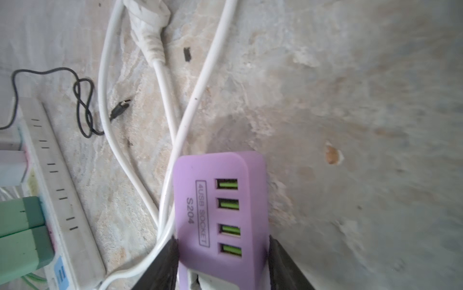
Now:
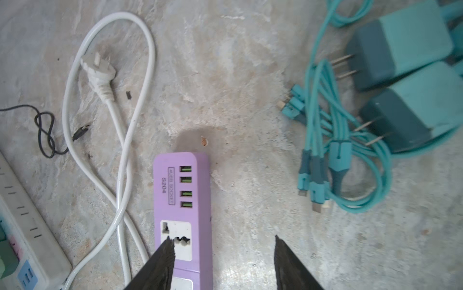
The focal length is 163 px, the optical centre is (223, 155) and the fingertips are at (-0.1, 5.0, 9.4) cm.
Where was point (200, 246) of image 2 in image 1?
out of view
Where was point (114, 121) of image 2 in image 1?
[162, 97]
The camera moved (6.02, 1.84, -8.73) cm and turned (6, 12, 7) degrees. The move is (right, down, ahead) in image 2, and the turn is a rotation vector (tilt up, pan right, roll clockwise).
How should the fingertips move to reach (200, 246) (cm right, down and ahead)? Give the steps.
In image 1: out of view, so can't triangulate
Depth: about 15.3 cm
Right of the camera: about -2.0 cm
Down from the camera: about 7.9 cm
From the fingertips = (right, down, depth) - fingertips = (-2.0, 7.9, 15.3) - (-0.1, 5.0, 9.4) = (-1.9, 2.9, 5.9) cm
Would the fingertips close on that exact spot? no
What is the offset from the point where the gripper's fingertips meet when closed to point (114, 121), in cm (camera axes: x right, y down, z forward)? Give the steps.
In image 1: (162, 97)
Lens distortion: small
Without the rotation = (162, 97) rotated by (-6, -12, -7) degrees = (115, 121)
Disparity in x = 115 - 114 = 1 px, too small to triangulate
Depth: about 20.4 cm
Right of the camera: about -13.6 cm
Down from the camera: about -4.0 cm
From the fingertips = (right, down, depth) - fingertips = (-13.6, -4.0, 20.4) - (-0.1, 5.0, 9.4) = (-13.5, -9.0, 11.0) cm
Would the fingertips close on that exact spot? no
